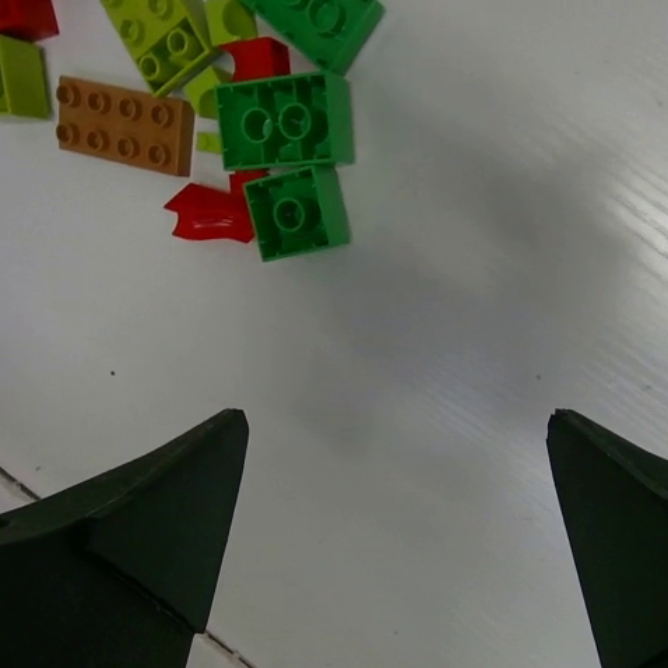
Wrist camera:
gripper needs to line up with the red lego located at (260, 56) — move left or right?
Left

Straight-line check: does the larger green brick located at (291, 119) lie more than 8.3 centimeters from the fingertips? Write 1 for yes and 0 for no.
1

